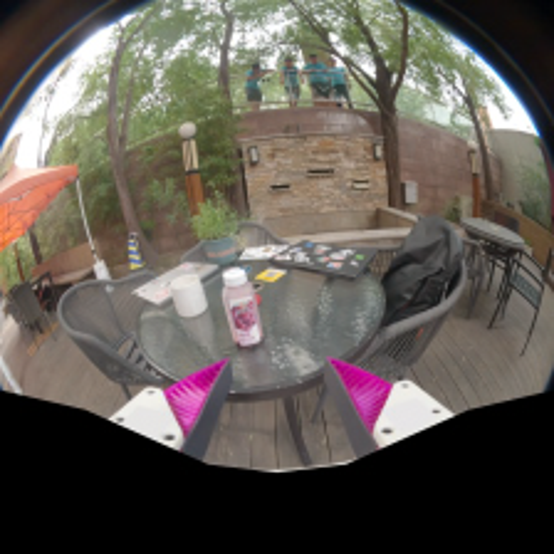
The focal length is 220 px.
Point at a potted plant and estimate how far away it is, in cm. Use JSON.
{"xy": [216, 223], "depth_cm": 85.8}
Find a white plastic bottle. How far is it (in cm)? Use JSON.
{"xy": [238, 298], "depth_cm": 39.1}
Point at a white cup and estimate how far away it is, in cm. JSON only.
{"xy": [186, 290], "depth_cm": 53.1}
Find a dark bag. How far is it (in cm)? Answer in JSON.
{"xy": [424, 268], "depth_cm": 59.7}
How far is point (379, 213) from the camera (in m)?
3.508
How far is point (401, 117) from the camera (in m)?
2.836
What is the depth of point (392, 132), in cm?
280.7
